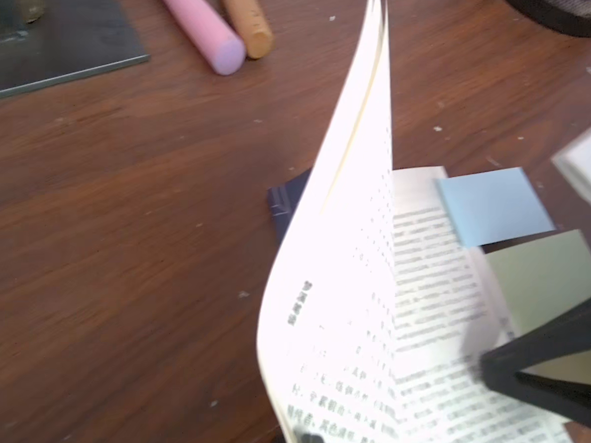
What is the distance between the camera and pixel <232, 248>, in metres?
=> Pixel <232, 248> sits about 0.192 metres away.
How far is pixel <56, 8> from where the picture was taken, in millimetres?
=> The depth is 240 millimetres.
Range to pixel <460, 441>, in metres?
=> Somewhere near 0.167 metres.
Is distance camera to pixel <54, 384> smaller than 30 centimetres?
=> yes
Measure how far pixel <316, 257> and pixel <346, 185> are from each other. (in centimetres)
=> That's roughly 2.3 centimetres.
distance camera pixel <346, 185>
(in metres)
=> Depth: 0.103 metres.
